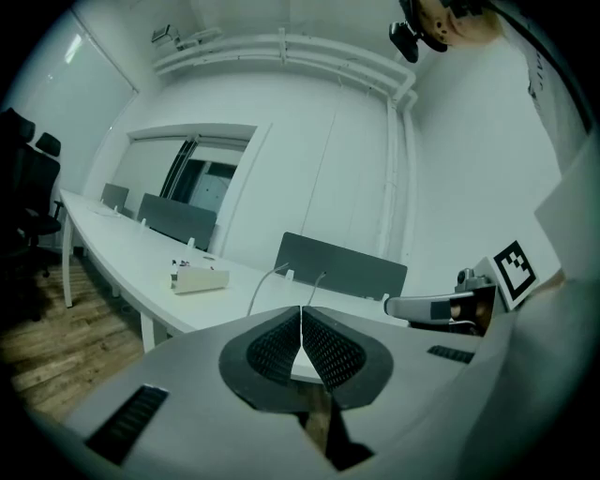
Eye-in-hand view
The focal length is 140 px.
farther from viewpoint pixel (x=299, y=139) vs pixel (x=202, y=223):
pixel (x=299, y=139)
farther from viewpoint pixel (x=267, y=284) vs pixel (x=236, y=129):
pixel (x=236, y=129)
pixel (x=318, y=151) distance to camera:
1003 millimeters
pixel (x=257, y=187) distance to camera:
943 millimeters
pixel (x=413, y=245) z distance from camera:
901 millimeters
